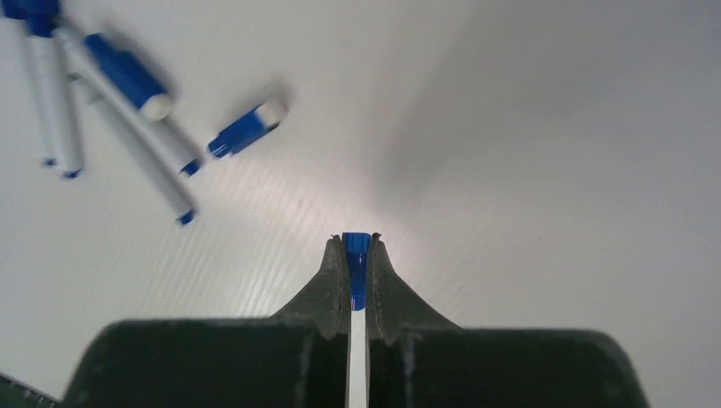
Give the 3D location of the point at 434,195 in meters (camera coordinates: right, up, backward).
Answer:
(0.033, 0.004, -0.173)

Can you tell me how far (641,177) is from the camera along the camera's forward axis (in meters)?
0.154

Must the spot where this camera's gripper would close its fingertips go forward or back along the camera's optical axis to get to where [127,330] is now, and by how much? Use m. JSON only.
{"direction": "back", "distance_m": 0.116}

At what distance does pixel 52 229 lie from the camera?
223mm

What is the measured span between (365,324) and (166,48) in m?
0.157

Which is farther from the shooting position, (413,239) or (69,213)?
(69,213)

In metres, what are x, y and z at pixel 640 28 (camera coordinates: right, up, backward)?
(0.101, 0.064, -0.132)

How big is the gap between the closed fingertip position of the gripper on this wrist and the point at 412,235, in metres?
0.043

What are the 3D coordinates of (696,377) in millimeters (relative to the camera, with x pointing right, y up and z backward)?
(178, -93, -195)

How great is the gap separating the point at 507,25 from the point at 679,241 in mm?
125

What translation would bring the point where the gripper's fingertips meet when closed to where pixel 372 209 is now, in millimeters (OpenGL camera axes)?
(6, 14, -32)

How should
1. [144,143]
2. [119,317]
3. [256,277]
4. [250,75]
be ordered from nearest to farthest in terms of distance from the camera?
[250,75]
[144,143]
[256,277]
[119,317]

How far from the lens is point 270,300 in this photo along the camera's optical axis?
0.219 meters

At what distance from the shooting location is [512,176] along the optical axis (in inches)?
6.41

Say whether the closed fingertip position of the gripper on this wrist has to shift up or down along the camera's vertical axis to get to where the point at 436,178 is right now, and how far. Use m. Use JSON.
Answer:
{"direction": "up", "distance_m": 0.029}

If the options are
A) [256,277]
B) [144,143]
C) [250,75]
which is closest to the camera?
[250,75]

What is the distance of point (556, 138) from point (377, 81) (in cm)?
7.9

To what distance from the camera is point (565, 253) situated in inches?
6.89

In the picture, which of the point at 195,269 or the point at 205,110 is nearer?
the point at 205,110

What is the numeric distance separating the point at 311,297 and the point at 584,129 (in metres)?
0.132

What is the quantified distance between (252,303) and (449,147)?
149mm

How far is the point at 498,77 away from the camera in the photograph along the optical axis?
146 mm

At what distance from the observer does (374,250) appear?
12.6cm

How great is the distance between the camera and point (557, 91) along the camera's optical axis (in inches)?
5.71

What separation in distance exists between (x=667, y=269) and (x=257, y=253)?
20.6cm

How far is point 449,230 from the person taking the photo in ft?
0.590
